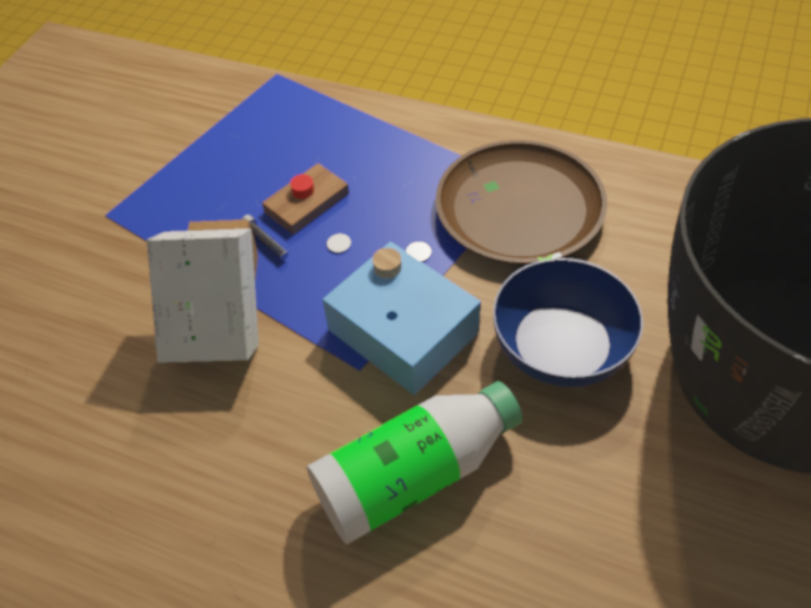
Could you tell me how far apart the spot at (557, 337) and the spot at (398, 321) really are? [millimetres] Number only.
114
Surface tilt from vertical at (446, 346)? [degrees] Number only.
0
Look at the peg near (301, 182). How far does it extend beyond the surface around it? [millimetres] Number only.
10
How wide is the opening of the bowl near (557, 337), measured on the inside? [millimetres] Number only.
95
